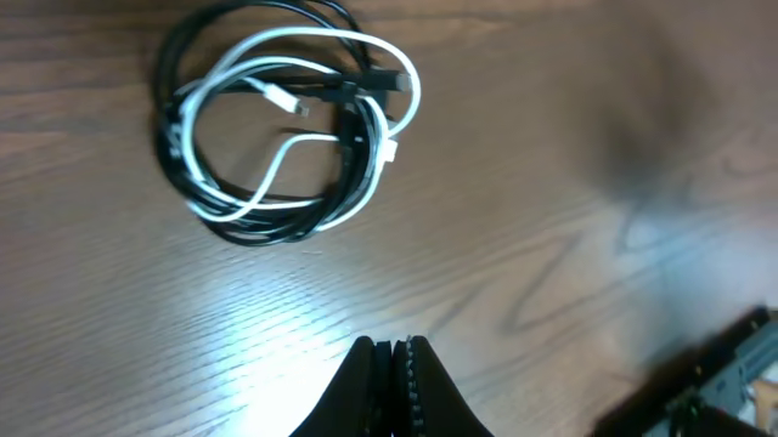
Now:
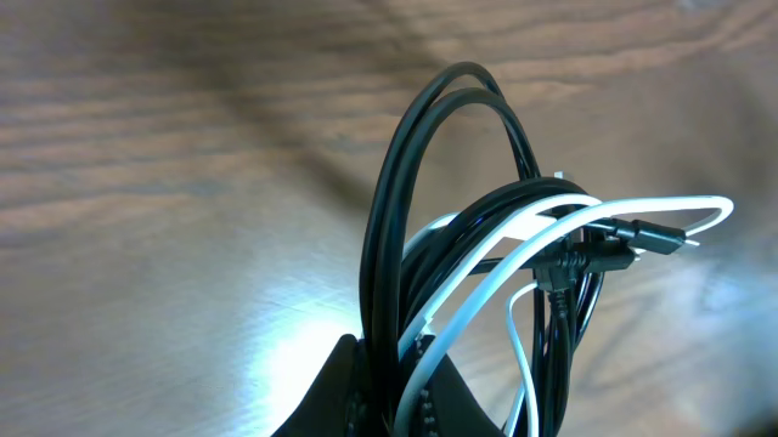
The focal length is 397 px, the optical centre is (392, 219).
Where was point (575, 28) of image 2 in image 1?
out of view
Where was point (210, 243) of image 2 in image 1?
[97, 186]
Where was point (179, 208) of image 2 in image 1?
[55, 147]
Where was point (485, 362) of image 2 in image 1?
[408, 304]
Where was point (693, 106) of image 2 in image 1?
[612, 47]
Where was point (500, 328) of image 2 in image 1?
[421, 270]
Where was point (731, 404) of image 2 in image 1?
[647, 336]
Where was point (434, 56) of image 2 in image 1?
out of view
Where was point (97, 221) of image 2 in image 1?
out of view
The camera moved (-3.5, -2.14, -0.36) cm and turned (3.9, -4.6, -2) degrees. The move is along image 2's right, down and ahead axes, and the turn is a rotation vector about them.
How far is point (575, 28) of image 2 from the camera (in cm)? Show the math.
Same point in image 1: out of view, so can't triangulate
Depth by eye ≈ 28.7 cm
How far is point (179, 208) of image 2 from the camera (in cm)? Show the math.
Same point in image 1: (55, 147)
Lens distortion: small
Without the rotation = (55, 147) rotated by (-3.9, 4.6, 2) degrees = (112, 168)
Disparity in x = 112 - 179 = -67 px
Pixels from centre = 112 - 392 = -280 px
Depth = (focal length × move right - pixels from centre × move ahead) / disparity = (397 × (-3.5) - (-280) × (-0.36)) / (-67) = (-1389.5 - 100.8) / (-67) = -1490.3 / (-67) = 22.2 cm
